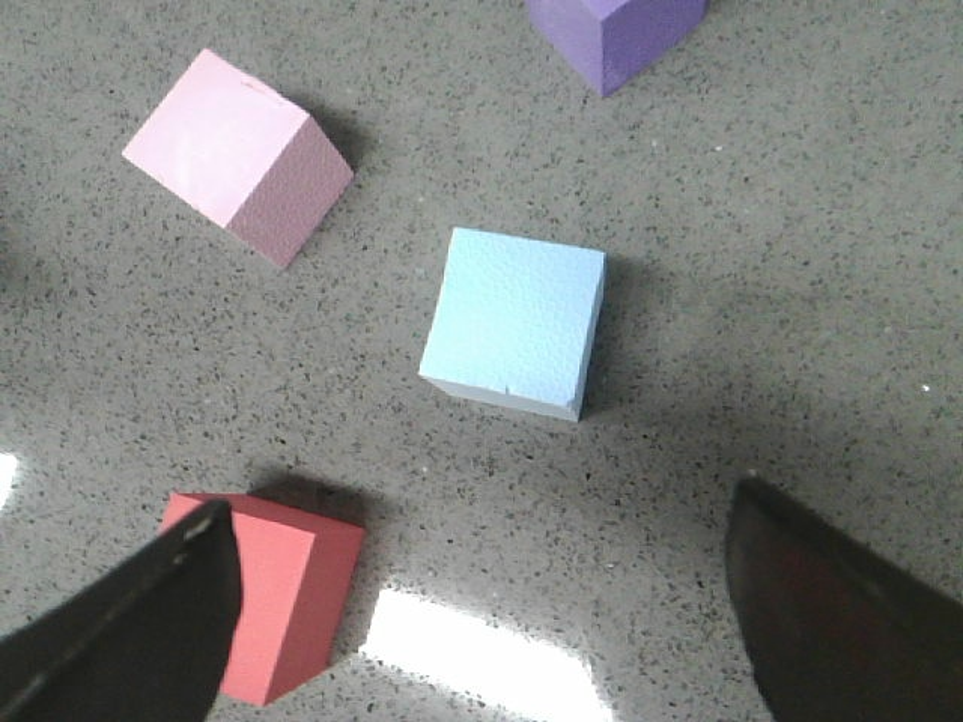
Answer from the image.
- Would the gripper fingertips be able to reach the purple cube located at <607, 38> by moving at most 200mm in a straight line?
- nope
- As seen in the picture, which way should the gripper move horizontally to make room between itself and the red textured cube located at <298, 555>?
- right
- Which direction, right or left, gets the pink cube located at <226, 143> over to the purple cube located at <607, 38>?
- right
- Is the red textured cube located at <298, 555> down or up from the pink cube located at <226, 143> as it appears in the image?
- down
